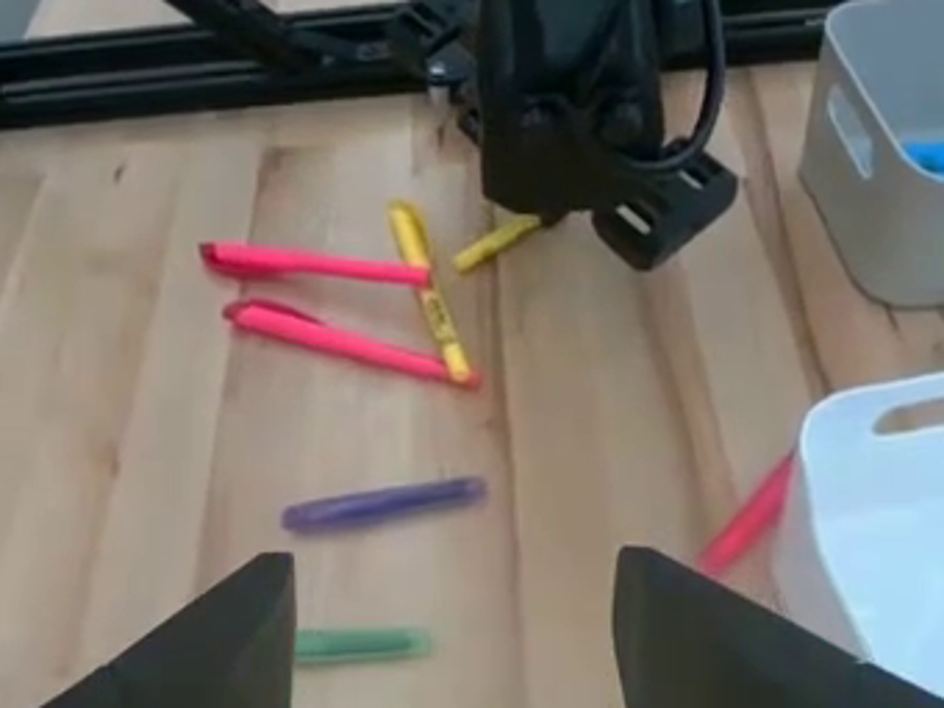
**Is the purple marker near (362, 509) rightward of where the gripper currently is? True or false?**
false

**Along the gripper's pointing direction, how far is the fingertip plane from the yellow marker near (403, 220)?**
40.2cm

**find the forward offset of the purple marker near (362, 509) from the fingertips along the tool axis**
26.2cm

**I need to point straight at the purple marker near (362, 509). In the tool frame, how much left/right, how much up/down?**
1.6cm left, then 11.4cm down

